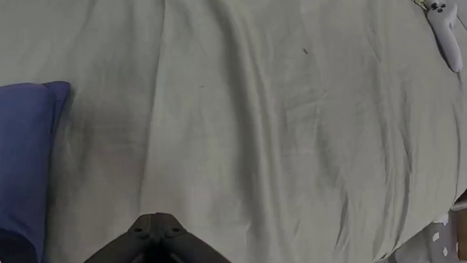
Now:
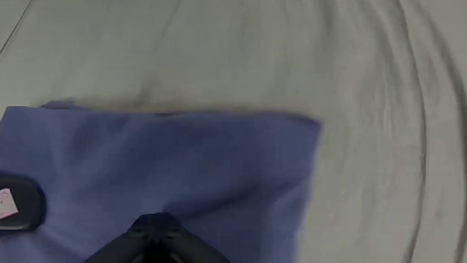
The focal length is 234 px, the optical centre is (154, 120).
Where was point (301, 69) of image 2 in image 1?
[56, 58]
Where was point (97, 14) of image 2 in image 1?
out of view
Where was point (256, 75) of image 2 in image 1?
[29, 70]
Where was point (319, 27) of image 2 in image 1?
[81, 23]
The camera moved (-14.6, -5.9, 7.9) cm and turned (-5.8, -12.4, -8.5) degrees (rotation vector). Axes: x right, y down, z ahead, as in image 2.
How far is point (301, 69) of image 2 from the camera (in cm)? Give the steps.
In image 1: (56, 58)
Lens distortion: too large to triangulate
Depth by eye ≈ 14.8 cm
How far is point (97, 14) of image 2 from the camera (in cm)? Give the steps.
In image 1: out of view, so can't triangulate
Depth by eye ≈ 24.5 cm
